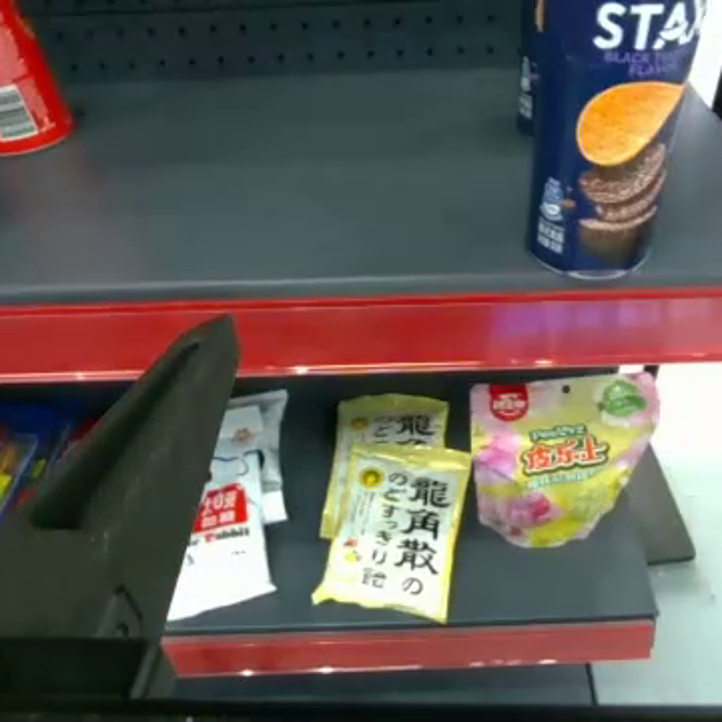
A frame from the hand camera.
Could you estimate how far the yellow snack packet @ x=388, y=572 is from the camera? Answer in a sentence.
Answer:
Along the camera's viewing axis, the yellow snack packet @ x=388, y=572 is 65.4 cm out.
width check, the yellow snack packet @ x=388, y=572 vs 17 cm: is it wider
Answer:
No.
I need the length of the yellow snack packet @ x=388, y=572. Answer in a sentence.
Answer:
The longest measurement of the yellow snack packet @ x=388, y=572 is around 17.5 cm.
